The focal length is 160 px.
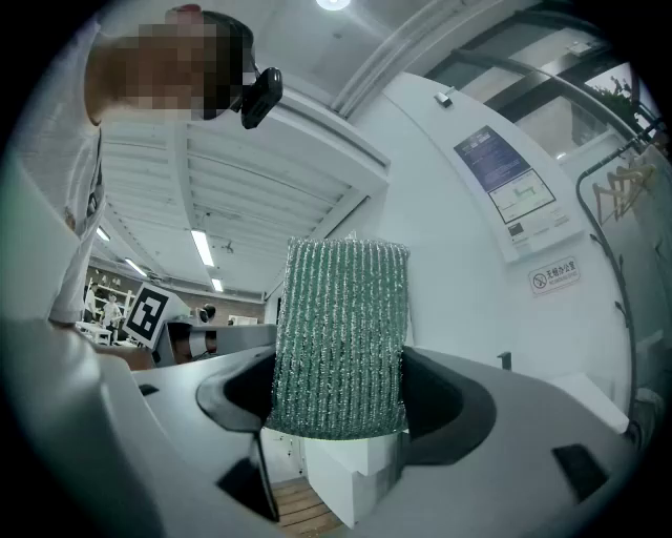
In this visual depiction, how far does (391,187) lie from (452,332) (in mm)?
1244

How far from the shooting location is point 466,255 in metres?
0.717

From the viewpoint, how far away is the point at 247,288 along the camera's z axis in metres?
4.426

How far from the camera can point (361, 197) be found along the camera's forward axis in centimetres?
157.8

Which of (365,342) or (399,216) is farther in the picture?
(399,216)

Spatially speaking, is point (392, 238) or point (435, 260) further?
point (392, 238)

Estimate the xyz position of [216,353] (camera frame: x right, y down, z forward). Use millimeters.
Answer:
(-119, 84, 122)

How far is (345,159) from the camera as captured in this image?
113.5 cm

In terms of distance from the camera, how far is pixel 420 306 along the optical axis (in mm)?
886

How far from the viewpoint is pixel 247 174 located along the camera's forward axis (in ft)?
4.598

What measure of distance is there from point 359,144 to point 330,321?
64.71 inches

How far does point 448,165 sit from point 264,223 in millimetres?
2202

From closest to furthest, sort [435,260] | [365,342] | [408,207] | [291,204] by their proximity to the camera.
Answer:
[365,342], [435,260], [408,207], [291,204]

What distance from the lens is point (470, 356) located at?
57.6cm

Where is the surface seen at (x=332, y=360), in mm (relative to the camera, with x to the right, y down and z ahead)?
(-3, 55, 87)

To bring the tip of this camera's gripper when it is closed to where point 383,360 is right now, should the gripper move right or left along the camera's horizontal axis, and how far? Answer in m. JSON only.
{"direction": "right", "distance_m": 0.035}

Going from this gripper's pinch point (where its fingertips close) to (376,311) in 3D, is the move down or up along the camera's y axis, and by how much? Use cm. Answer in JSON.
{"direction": "up", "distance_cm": 2.6}

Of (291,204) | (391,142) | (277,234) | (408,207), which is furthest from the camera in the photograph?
(277,234)

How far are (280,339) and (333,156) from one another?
1.384 metres

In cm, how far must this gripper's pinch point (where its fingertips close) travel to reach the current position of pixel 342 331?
2.1

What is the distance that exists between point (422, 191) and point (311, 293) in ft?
4.163

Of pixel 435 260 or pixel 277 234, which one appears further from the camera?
pixel 277 234

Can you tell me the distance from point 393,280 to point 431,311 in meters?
0.908

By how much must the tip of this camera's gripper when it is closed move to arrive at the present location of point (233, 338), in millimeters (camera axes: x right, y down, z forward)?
(-99, 18, 30)

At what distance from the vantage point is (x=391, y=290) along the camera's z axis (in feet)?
0.333

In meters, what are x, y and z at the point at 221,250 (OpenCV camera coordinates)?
(-2.200, -0.335, 2.581)

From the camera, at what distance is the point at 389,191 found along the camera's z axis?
1334 mm
